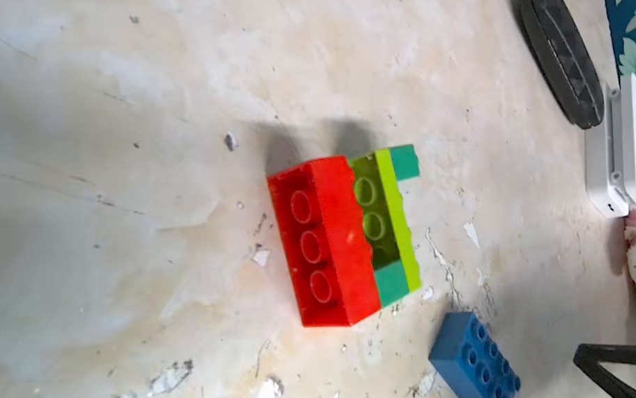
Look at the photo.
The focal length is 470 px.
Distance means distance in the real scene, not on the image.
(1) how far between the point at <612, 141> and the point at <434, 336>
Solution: approximately 36.1 cm
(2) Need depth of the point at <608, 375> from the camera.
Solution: approximately 25.3 cm
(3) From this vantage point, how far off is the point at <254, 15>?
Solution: approximately 22.4 cm
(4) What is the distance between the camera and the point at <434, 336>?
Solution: approximately 26.1 cm
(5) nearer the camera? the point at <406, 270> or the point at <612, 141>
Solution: the point at <406, 270>
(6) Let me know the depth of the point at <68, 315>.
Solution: approximately 16.1 cm
